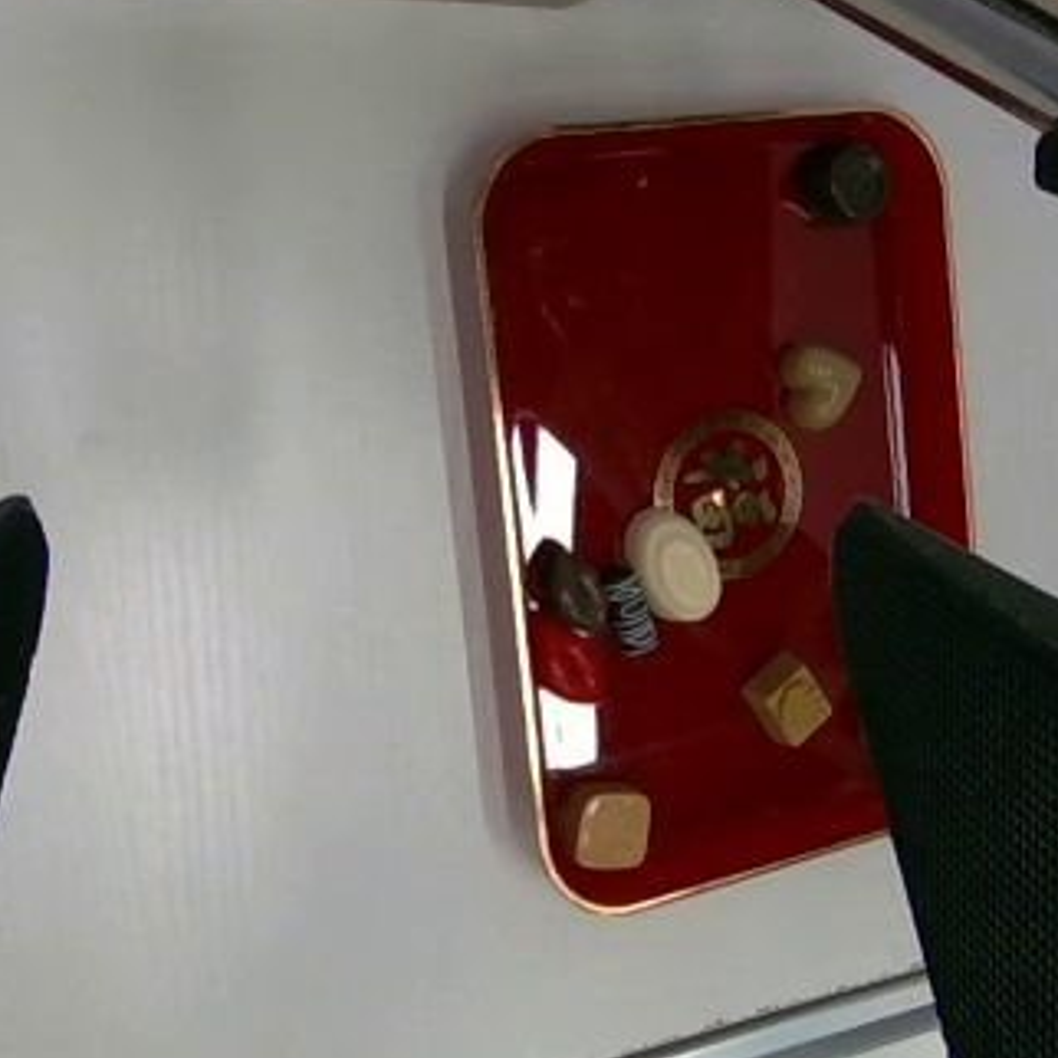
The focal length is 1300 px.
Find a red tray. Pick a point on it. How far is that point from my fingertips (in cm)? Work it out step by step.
Where the fingertips would meet: at (437, 540), depth ≈ 14.9 cm
Red tray: at (648, 257), depth ≈ 40.8 cm
Ahead = object depth - fingertip depth = 40.8 - 14.9 = 25.9 cm
Right of the fingertips ≈ 6.1 cm
Down from the fingertips ≈ -5.7 cm
Distance = √(ahead² + right² + down²) = √(25.9² + 6.1² + (-5.7)²) = 27.2 cm
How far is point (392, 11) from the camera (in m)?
0.38
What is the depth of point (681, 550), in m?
0.40
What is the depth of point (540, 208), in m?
0.39
